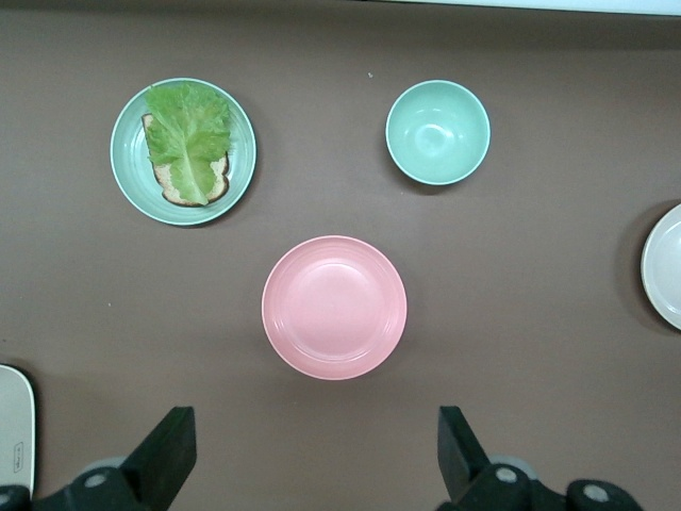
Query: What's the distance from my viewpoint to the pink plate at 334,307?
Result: I'd say 58.4 cm.
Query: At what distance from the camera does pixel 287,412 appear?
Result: Depth: 59.2 cm.
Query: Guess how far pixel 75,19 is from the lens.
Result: Estimated at 57.7 cm.
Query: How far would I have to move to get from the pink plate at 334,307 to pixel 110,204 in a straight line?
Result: Around 35.2 cm, point to point.
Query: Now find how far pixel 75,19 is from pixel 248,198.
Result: 35.1 cm
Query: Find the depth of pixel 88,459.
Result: Somewhere near 59.3 cm.
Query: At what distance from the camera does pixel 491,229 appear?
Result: 58.4 cm, roughly.
